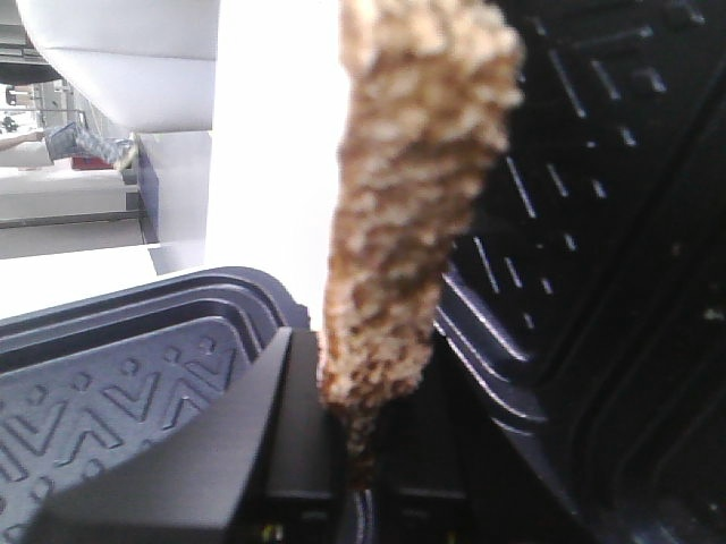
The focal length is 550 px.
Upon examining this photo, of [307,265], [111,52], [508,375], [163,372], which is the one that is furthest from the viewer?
[111,52]

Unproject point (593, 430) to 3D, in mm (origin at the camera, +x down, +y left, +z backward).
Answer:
(40, -50, -122)

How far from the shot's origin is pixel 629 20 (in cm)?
10.6

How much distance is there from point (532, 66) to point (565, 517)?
0.10m

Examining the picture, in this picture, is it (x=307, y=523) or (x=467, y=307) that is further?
(x=467, y=307)

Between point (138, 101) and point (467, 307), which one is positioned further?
point (138, 101)

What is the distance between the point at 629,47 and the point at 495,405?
92 millimetres

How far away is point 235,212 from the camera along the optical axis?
1.679ft

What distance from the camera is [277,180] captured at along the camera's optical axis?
0.42m

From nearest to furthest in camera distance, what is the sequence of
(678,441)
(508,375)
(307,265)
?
(678,441) < (508,375) < (307,265)

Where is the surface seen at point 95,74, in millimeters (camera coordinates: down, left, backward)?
(-296, 459, -960)

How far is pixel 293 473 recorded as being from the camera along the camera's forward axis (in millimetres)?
77

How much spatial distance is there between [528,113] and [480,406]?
0.240ft

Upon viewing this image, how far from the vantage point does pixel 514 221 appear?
0.454 feet

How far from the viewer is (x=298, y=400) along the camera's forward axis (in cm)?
9.1

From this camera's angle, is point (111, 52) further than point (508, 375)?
Yes

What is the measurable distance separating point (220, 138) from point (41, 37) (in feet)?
2.06

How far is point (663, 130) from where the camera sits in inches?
4.00

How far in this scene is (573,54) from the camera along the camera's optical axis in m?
0.12

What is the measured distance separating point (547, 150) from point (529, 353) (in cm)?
4.9

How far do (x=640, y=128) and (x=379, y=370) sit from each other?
0.07m

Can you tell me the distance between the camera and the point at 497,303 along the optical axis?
0.14m

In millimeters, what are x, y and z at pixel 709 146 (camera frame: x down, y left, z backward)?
(-17, -58, -94)
